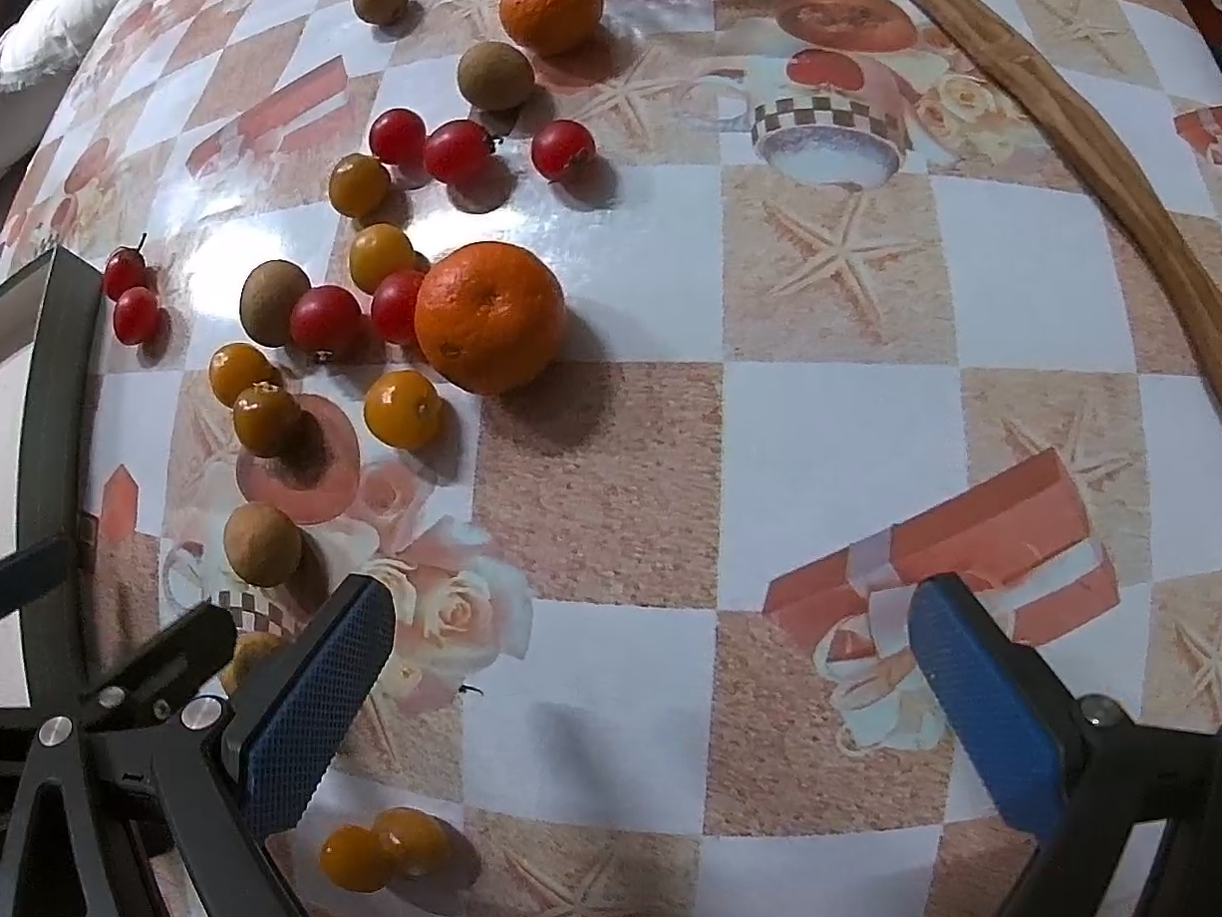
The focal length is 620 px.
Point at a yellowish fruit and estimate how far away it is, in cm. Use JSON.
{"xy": [378, 249], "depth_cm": 16.4}
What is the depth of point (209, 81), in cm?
23.1
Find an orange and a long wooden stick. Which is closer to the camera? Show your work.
Orange: pixel (489, 308), depth ≈ 14.0 cm
Long wooden stick: pixel (965, 11), depth ≈ 17.2 cm
Comparison: 14.0 < 17.2
Closer to the camera: orange
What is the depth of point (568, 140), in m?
0.167
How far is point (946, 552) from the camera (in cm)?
14.3
